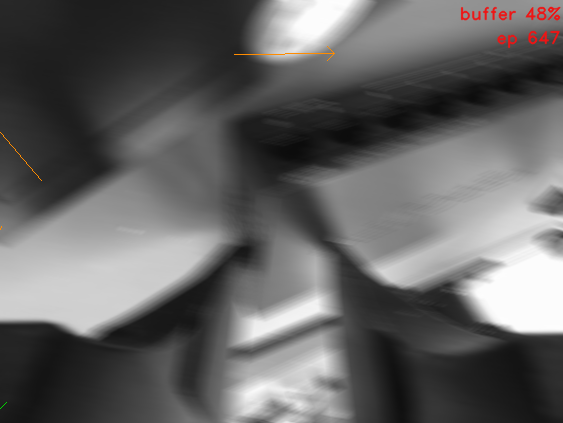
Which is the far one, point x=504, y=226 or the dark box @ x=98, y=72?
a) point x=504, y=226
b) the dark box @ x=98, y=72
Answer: a
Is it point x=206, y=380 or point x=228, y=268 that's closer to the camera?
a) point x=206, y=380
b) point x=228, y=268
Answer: a
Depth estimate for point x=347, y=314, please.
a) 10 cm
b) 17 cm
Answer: a
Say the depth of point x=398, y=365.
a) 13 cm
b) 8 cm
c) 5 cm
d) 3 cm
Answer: c
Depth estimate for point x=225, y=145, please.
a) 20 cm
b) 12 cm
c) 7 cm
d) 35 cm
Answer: b
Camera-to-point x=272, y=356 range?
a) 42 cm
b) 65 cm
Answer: a
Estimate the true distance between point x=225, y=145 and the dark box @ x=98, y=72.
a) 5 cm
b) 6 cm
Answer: b
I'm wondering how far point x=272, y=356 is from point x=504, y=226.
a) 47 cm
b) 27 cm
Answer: b
